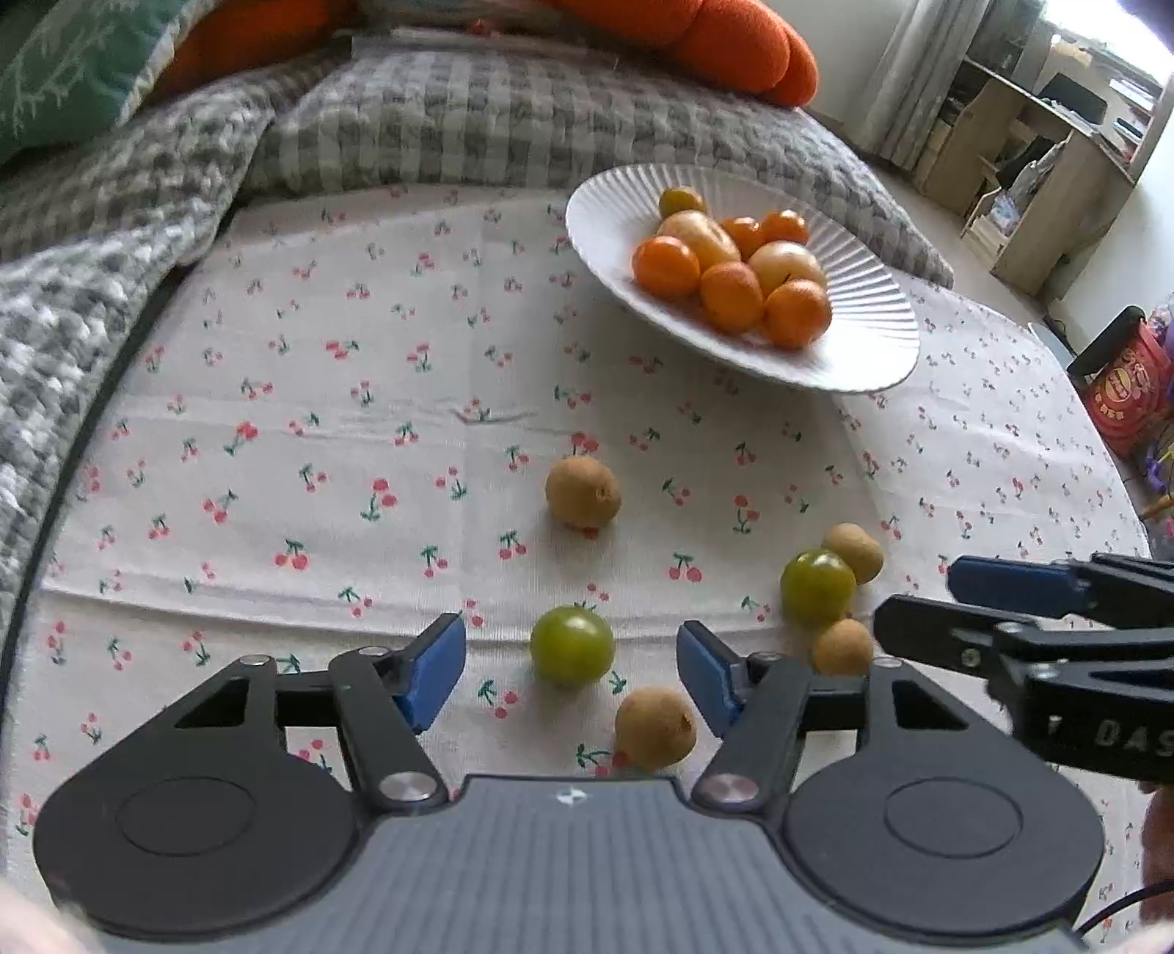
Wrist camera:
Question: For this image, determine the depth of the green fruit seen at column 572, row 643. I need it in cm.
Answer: 16.9

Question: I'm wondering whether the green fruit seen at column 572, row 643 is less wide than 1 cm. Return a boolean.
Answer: false

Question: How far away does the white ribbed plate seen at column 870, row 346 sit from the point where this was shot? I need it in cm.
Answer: 26.4

